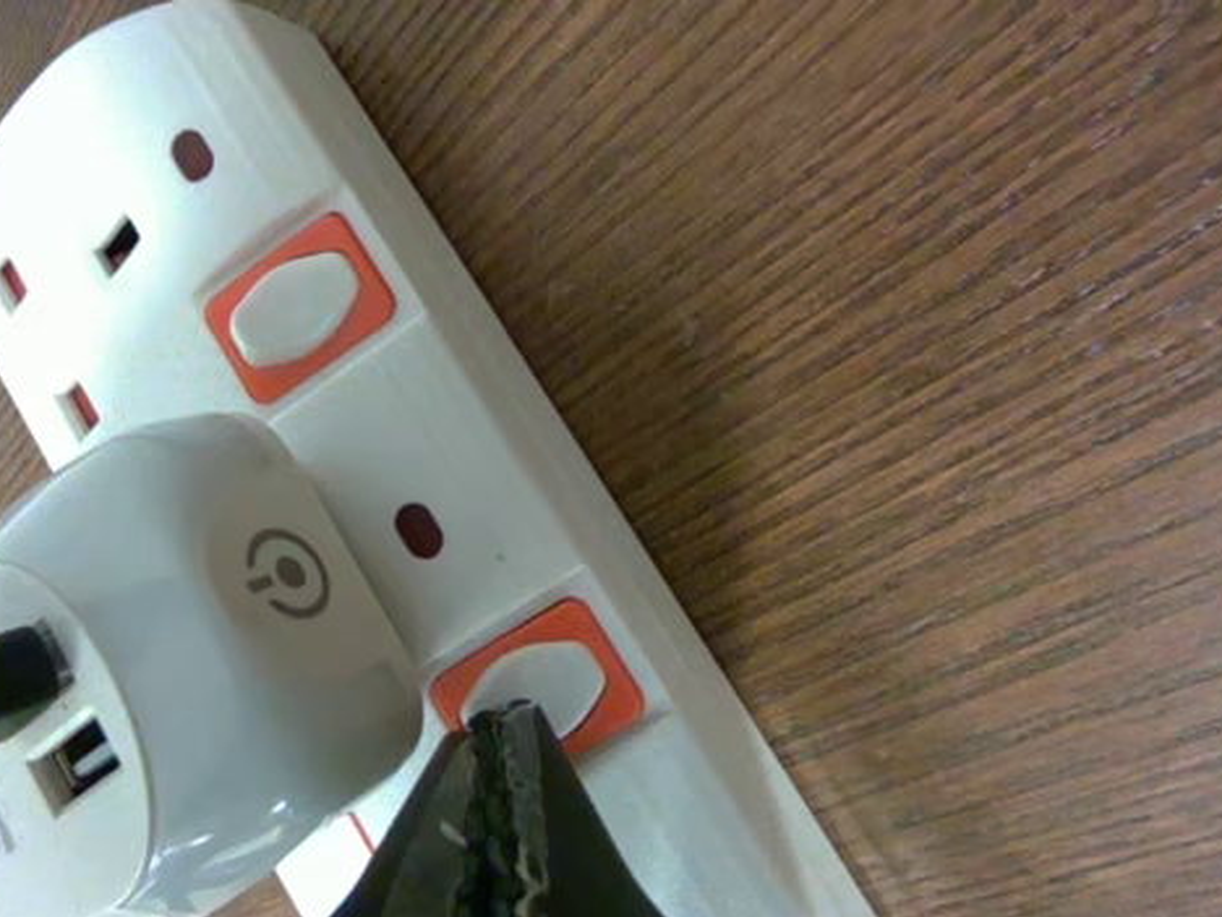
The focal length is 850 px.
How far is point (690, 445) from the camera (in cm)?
10.6
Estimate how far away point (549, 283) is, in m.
0.111
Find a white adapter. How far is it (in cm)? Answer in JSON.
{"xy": [231, 719], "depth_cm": 7.3}
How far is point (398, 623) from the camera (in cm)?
9.8
